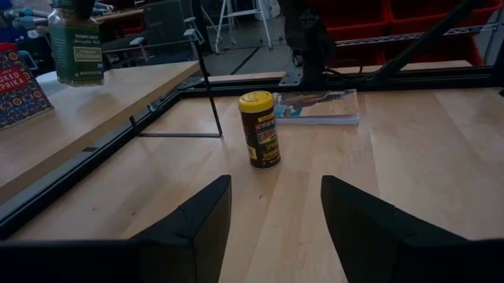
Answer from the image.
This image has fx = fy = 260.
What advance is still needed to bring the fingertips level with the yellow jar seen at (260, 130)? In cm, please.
about 24.5 cm
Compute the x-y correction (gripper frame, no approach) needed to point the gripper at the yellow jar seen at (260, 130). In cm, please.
left: 0.2 cm, down: 4.7 cm
